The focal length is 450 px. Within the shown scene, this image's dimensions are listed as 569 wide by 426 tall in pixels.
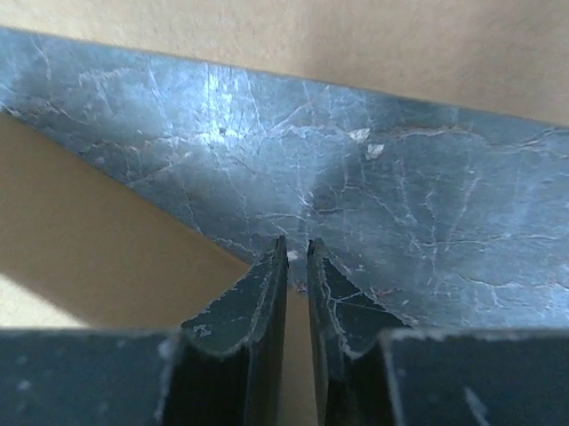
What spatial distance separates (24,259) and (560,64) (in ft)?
0.44

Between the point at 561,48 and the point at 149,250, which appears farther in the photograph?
the point at 149,250

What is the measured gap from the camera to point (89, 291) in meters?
0.13

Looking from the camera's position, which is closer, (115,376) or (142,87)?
(115,376)

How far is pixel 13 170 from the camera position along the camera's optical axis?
148 millimetres

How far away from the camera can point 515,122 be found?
0.13 metres

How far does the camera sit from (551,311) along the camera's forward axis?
0.16 metres

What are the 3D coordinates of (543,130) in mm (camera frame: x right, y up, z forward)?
(79, 25, 131)

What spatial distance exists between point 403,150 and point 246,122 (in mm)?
53

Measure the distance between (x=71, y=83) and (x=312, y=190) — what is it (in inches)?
3.65

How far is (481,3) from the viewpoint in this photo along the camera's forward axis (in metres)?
0.07

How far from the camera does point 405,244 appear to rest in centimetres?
15.8

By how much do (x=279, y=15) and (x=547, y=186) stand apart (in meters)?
0.11

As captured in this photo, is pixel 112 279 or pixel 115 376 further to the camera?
pixel 112 279

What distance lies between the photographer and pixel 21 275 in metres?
0.12

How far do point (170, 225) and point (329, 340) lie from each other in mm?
110

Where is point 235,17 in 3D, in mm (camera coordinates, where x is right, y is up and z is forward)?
(-8, 33, 75)

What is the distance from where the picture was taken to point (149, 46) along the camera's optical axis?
8.1cm

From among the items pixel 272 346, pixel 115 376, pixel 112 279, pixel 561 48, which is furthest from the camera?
pixel 112 279

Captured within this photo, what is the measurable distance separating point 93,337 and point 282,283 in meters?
0.09

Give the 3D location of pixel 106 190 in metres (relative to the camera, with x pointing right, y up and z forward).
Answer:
(-0.065, 0.008, 0.165)

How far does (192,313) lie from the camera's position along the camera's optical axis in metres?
0.14

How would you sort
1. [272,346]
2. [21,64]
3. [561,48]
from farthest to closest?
[21,64] → [272,346] → [561,48]
